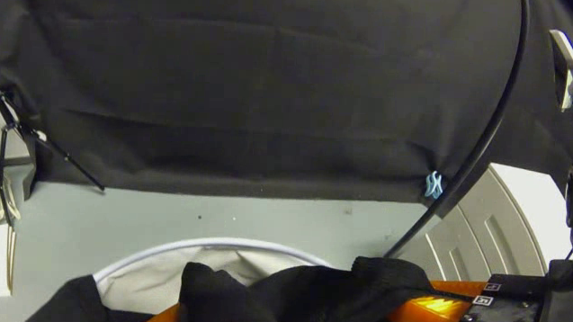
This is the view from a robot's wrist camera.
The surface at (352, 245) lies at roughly 93.2 cm from the camera.
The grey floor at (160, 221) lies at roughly 75.6 cm from the camera.
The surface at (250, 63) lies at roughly 65.9 cm from the camera.
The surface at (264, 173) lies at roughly 89.6 cm from the camera.
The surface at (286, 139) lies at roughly 82.8 cm from the camera.
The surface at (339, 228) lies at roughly 97.7 cm from the camera.
